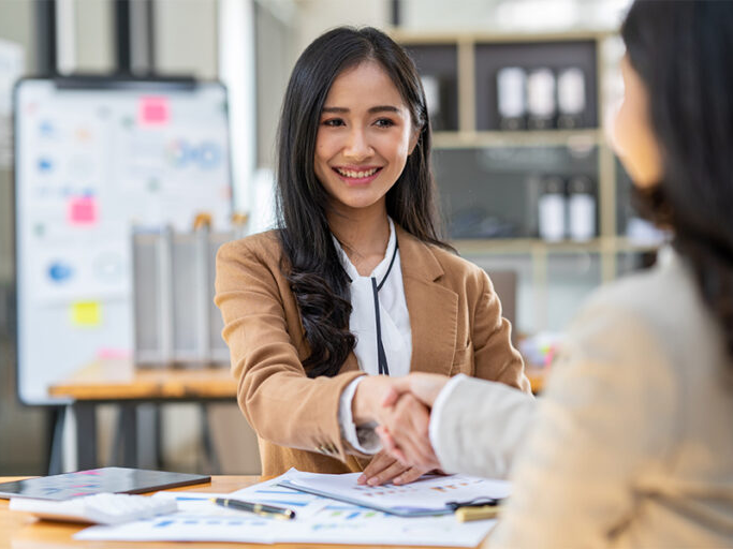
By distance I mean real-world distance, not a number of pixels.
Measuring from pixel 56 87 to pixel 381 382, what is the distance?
2992 mm

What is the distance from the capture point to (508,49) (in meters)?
5.89

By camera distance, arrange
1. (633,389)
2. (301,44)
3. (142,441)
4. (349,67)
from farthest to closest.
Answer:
(301,44) > (142,441) > (349,67) > (633,389)

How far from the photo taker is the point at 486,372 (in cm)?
186

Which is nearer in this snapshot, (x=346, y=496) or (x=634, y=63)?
(x=634, y=63)

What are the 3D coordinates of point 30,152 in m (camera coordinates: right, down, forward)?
(-1.29, -0.47, 3.89)

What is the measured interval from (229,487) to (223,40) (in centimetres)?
474

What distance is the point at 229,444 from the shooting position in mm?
4272

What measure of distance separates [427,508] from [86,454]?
1857 millimetres

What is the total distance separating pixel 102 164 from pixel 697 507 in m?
3.53

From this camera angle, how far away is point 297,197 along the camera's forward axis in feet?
5.88

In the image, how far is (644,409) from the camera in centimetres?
76

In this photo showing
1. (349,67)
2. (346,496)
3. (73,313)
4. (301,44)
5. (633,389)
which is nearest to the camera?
(633,389)

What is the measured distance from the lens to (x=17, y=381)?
381 cm

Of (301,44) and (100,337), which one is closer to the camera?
(100,337)

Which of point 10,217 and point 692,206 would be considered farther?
point 10,217

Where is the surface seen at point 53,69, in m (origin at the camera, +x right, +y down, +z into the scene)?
(-1.41, -0.93, 4.57)

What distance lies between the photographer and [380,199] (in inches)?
75.4

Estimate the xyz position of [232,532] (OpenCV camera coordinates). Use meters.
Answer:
(-0.16, 0.30, 1.18)

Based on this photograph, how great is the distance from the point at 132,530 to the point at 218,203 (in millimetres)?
2961

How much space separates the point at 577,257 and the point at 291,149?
439cm

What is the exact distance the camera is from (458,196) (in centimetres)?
601

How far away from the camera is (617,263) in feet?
19.5
